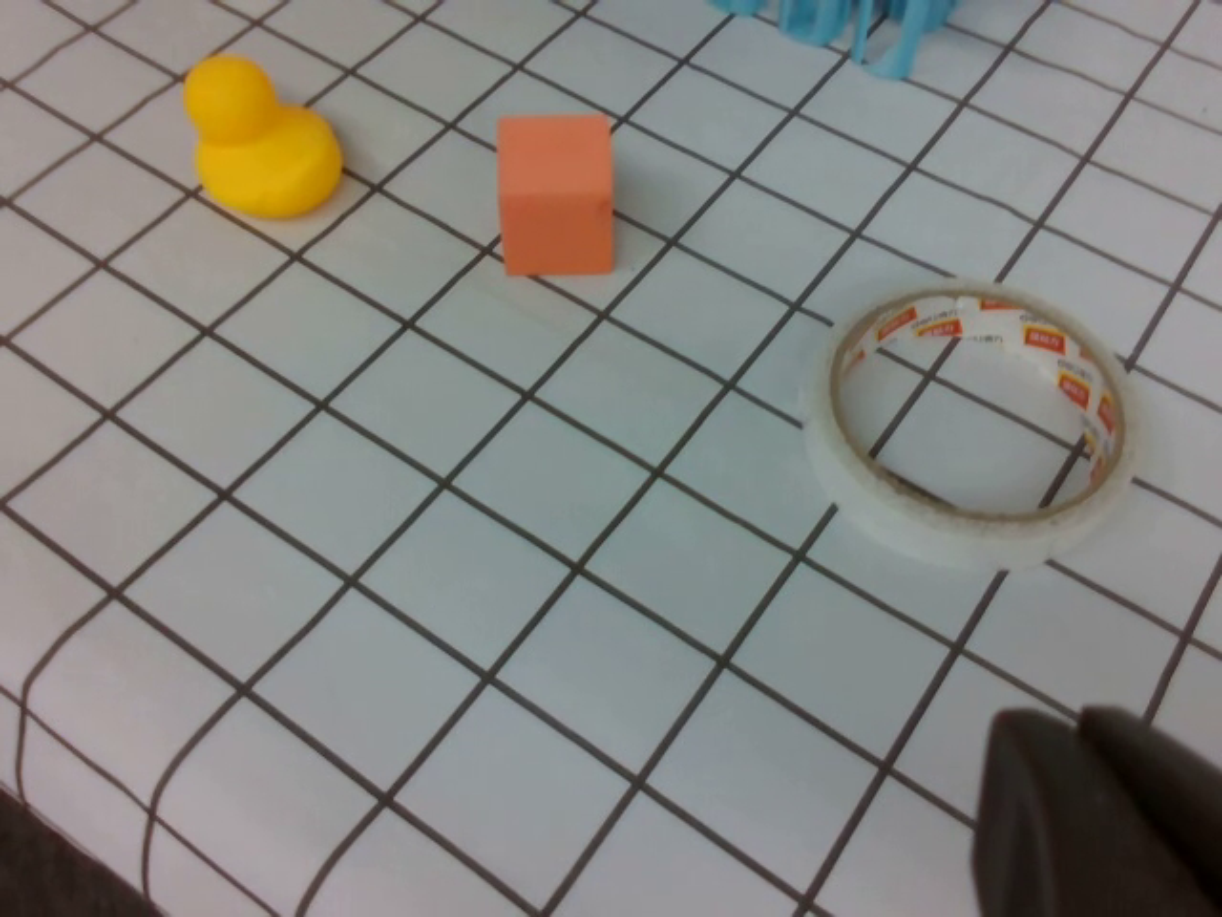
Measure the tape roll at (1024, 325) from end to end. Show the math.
Physical span: about 9.3 cm
Opposite edges: (810, 405), (1136, 446)
Apparent span = sqrt((1136 - 810)^2 + (446 - 405)^2) = 329 px
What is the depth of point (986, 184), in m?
0.420
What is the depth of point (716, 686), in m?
0.314
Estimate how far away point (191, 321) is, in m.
0.379
